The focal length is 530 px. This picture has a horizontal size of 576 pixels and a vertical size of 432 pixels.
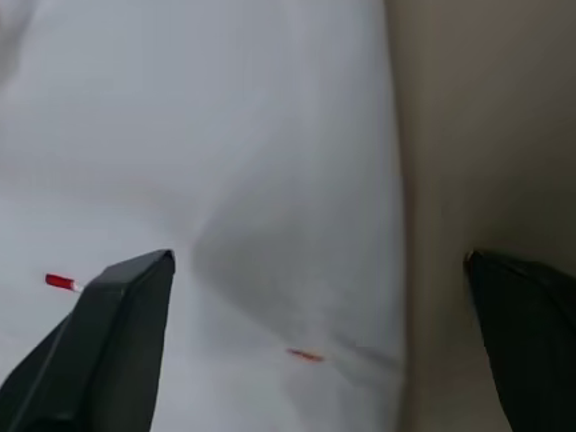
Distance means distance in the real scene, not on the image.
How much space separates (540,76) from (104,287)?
7.6 cm

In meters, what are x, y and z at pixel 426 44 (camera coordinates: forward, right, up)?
(0.092, 0.023, 0.029)

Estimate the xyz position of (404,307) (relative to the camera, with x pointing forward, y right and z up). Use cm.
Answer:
(9.8, 2.2, -1.7)

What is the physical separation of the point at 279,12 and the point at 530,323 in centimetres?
6.8

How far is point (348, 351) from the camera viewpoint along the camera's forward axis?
0.102 m

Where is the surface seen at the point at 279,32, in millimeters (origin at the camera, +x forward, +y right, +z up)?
(99, -2, 34)

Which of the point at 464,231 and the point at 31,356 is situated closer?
the point at 31,356

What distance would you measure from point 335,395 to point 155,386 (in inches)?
1.46

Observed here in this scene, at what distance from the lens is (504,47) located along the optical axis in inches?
3.46

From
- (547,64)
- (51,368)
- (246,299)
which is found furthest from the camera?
(246,299)

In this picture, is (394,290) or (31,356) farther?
(394,290)

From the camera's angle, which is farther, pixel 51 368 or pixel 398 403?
pixel 398 403

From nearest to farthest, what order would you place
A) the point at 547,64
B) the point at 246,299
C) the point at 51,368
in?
the point at 51,368
the point at 547,64
the point at 246,299

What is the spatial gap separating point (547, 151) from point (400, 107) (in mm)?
25

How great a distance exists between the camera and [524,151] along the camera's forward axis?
0.090 m

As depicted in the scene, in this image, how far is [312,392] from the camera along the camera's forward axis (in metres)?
0.106

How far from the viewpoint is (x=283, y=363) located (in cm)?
10.8

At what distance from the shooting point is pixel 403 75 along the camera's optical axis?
3.68 inches

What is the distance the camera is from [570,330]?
0.071 meters

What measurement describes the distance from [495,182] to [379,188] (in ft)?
0.065

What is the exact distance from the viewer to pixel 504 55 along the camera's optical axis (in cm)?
8.8

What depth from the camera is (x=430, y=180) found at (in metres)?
0.094
